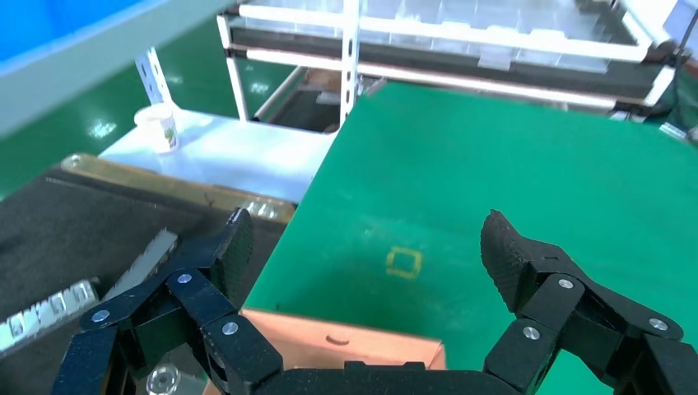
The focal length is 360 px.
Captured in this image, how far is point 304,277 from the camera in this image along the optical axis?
40.3 centimetres

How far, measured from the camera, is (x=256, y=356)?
0.08 m

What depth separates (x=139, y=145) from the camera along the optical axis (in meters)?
0.75

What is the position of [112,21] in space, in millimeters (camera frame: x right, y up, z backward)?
(-111, 85, -167)

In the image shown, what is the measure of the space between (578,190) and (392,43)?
0.63 meters

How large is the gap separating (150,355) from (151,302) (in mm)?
15

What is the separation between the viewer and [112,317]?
94 millimetres

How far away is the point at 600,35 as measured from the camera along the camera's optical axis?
87.5cm

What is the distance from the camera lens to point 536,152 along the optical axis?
0.57 m

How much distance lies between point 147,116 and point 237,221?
67.6 centimetres

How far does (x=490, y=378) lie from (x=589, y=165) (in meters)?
0.59

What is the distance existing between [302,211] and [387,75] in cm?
58.7

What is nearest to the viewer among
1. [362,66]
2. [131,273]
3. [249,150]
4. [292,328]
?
[292,328]

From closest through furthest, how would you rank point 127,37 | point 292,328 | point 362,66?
point 127,37 → point 292,328 → point 362,66

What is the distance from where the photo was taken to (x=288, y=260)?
1.376 feet

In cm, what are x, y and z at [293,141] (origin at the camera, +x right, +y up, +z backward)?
(-12.2, 13.2, -77.5)

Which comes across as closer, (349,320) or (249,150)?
(349,320)

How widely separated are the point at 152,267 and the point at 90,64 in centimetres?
38.2

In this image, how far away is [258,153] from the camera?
0.74 meters

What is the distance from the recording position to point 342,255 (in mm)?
422

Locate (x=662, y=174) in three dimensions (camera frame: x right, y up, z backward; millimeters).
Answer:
(470, 42, -533)

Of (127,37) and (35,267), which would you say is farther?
(35,267)

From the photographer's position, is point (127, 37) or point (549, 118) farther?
point (549, 118)
